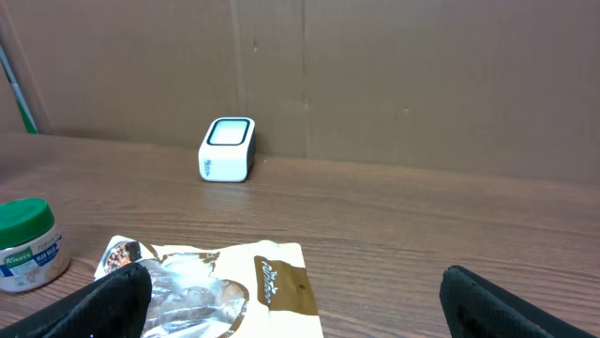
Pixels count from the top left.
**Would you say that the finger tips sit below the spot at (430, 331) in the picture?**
No.

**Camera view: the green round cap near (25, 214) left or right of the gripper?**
Left.

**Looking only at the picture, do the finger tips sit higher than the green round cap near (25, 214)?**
No.

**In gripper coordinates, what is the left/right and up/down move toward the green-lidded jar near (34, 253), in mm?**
Left 282mm and down 145mm.

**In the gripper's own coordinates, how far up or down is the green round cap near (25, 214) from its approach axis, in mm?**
Down 107mm.

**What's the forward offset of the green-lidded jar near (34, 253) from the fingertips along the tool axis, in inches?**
7.1in.

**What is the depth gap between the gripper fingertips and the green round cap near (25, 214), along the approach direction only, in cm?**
19.7cm.

